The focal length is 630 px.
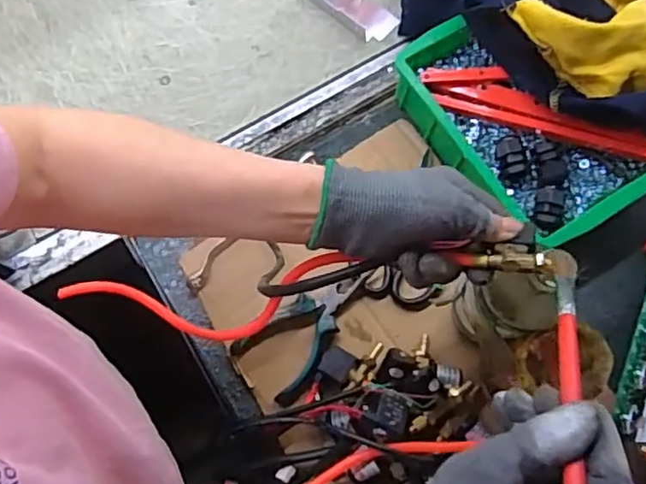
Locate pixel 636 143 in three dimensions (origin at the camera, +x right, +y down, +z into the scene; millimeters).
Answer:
(293, -95, 608)

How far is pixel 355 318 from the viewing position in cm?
62.8

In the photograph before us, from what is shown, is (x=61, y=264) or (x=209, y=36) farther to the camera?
(x=209, y=36)

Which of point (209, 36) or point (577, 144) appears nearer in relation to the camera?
point (577, 144)

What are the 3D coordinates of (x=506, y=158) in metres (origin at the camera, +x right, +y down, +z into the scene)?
(0.175, -0.082, 0.616)

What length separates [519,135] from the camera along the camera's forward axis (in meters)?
0.63

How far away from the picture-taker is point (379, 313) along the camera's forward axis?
0.63 m

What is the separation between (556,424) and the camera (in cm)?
32.0

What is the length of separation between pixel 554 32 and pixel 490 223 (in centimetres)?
24.5

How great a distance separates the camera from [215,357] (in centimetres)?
61.1

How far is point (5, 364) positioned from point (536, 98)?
0.53m

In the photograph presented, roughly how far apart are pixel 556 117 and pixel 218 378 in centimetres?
41.1

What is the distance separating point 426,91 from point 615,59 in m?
0.17

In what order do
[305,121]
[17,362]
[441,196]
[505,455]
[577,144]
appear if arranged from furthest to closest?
[305,121], [577,144], [441,196], [505,455], [17,362]

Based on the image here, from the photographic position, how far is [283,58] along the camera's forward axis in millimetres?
721

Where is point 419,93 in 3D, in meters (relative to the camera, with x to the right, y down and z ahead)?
(0.097, -0.153, 0.643)

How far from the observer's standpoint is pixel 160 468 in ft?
1.26

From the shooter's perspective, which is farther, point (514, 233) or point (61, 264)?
point (61, 264)

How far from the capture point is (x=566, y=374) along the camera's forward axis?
15.00 inches

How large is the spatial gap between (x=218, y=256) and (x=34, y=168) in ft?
0.91

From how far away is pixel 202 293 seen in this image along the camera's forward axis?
0.62 metres

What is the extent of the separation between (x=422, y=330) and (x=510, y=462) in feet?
1.01

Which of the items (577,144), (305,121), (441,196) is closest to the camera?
(441,196)
